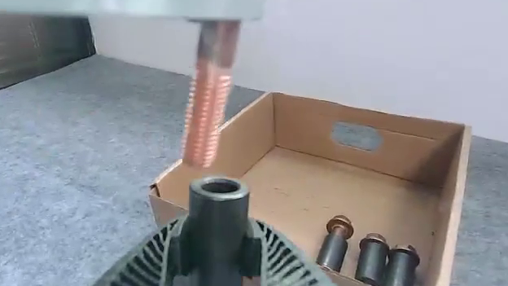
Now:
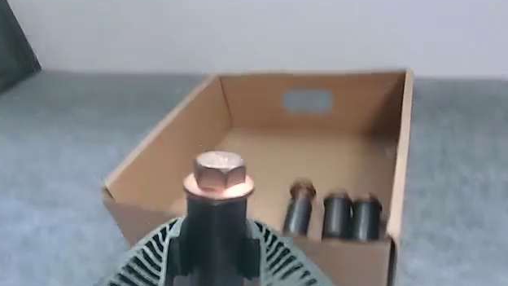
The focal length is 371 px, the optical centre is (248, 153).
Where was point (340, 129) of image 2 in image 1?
[384, 171]
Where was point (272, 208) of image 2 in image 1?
[308, 238]
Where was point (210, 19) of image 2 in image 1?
[271, 39]
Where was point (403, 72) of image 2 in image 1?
[461, 127]
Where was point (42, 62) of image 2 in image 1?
[98, 48]
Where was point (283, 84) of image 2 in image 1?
[336, 117]
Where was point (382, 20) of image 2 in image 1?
[444, 72]
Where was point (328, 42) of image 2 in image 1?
[384, 83]
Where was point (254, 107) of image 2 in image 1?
[301, 133]
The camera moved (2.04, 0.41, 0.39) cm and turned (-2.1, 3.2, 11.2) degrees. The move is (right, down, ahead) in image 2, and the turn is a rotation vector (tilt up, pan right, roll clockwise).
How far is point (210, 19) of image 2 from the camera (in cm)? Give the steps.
Same point in image 1: (271, 39)
Lens distortion: small
Corrected for the turn = (271, 39) rotated by (2.1, -3.2, -11.2) degrees = (226, 24)
Shift in x = 226 - 210 = 16 px
Pixels from centre = 226 - 248 = -22 px
Depth = (focal length * move right - pixels from centre * move ahead) / shift = (371 * 2.04 - (-22) * 0.39) / 16 = (756.84 - (-8.58)) / 16 = 765.42 / 16 = 47.8 cm
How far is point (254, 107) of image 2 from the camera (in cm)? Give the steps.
Same point in image 1: (301, 133)
Lens distortion: small
Corrected for the turn = (301, 133) rotated by (2.1, -3.2, -11.2) degrees = (274, 112)
Shift in x = 274 - 254 = 20 px
Pixels from centre = 274 - 248 = 26 px
Depth = (focal length * move right - pixels from centre * move ahead) / shift = (371 * 2.04 - 26 * 0.39) / 20 = (756.84 - 10.14) / 20 = 746.7 / 20 = 37.3 cm
